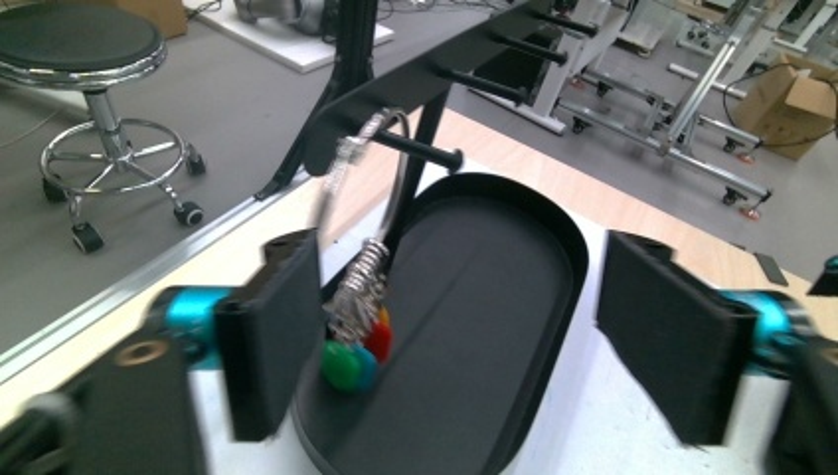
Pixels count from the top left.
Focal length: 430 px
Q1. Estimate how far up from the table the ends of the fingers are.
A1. The tips are 17.7cm up.

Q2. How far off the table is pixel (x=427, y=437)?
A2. Its height is 0.0cm.

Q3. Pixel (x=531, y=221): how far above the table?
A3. It's 1.6cm up.

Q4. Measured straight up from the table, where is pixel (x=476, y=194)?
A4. It's 2.0cm up.

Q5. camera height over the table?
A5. The camera is at 25.4cm.

